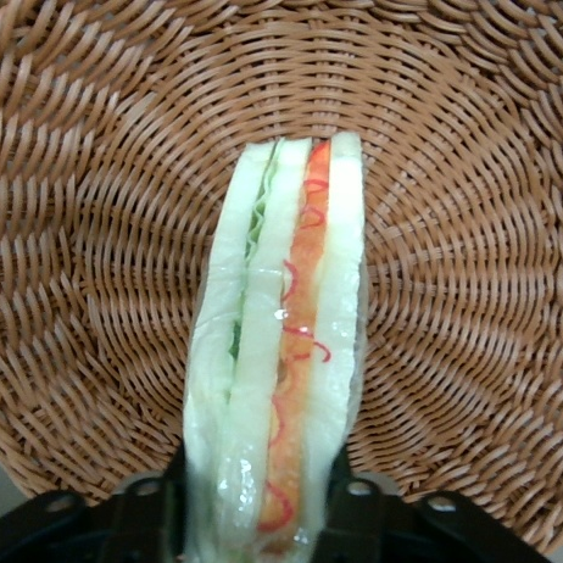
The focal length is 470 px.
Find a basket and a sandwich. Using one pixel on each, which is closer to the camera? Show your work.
Basket: pixel (520, 244), depth ≈ 20.4 cm
Sandwich: pixel (274, 367), depth ≈ 13.7 cm
Comparison: 13.7 < 20.4
Closer to the camera: sandwich
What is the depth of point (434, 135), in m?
0.195
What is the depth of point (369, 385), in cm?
22.5
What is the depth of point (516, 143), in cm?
19.5
